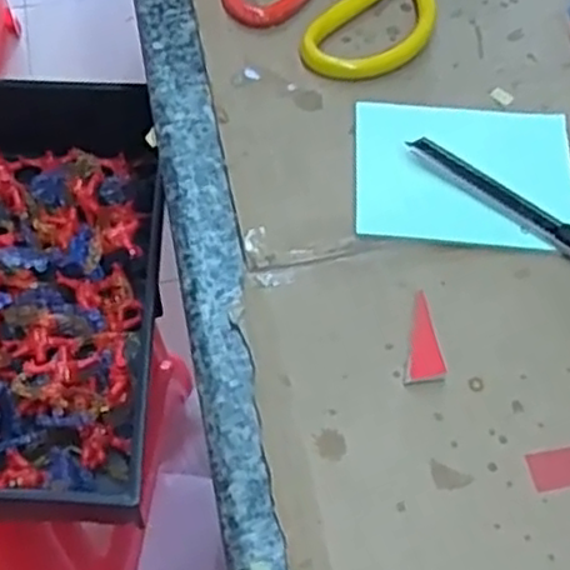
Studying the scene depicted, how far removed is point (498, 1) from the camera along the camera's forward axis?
0.44m

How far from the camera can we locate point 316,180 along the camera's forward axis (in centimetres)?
36.7

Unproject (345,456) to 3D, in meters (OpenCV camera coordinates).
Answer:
(0.023, 0.065, 0.308)

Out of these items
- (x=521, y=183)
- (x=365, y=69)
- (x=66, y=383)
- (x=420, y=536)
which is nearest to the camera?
(x=420, y=536)

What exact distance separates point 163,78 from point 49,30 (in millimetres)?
1240

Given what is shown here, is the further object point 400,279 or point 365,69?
point 365,69

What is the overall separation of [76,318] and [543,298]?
0.33 meters

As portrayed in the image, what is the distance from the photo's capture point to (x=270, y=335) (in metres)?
0.33

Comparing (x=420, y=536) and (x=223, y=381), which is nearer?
(x=420, y=536)

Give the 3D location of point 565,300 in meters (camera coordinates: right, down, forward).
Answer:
(0.119, 0.007, 0.348)

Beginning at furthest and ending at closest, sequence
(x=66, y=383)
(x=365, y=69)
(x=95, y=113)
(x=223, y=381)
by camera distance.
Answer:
(x=95, y=113) → (x=66, y=383) → (x=365, y=69) → (x=223, y=381)

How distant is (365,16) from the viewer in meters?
0.42

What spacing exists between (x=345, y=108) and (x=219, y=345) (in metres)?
0.14

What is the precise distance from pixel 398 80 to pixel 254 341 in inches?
6.30

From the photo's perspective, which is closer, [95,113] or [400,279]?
[400,279]

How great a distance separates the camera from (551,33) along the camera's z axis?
43.4 centimetres

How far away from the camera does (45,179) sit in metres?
0.62

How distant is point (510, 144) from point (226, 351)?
16.5 cm

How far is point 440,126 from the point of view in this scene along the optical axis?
0.38m

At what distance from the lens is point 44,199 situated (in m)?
0.63

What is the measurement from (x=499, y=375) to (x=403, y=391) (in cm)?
4.0

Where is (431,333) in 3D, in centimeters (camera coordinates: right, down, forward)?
(6.0, 2.0, 33.3)

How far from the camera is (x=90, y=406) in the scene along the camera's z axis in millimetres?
522
